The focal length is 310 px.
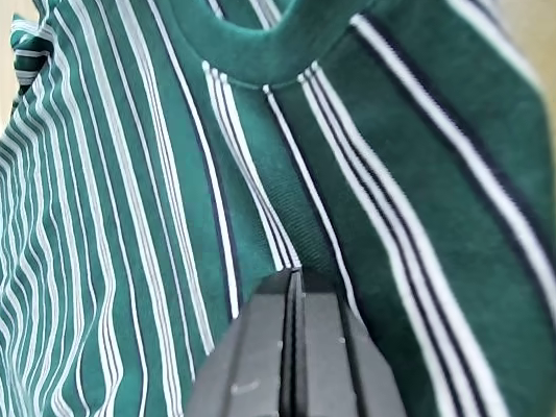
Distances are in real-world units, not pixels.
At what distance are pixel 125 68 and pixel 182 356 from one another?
130mm

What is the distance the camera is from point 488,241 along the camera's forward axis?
0.222ft

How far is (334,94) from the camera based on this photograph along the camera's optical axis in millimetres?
91

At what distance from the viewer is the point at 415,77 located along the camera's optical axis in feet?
0.264

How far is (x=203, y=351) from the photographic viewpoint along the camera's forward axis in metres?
0.106

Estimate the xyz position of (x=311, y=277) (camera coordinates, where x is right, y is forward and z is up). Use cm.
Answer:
(0.9, 8.2, -1.9)

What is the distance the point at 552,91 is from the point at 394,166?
4.0cm

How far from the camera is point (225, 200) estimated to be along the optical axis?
0.110 m

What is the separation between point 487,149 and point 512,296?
0.032m

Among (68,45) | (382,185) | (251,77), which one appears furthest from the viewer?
(68,45)

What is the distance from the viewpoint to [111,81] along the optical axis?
163 millimetres

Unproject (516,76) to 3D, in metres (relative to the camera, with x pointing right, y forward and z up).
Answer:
(0.050, 0.068, 0.028)

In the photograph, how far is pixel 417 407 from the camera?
0.067m

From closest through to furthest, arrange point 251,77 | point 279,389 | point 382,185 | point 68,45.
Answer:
point 279,389 < point 382,185 < point 251,77 < point 68,45

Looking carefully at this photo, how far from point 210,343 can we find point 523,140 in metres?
0.103

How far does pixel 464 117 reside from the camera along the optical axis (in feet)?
0.242

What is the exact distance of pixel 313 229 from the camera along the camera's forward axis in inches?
3.65

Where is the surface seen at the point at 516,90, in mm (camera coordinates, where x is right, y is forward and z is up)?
(51, 68, 25)

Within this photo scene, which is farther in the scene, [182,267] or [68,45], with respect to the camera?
[68,45]

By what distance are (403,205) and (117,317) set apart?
12.8 cm

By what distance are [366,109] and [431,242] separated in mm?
39

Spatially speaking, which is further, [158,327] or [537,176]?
[158,327]
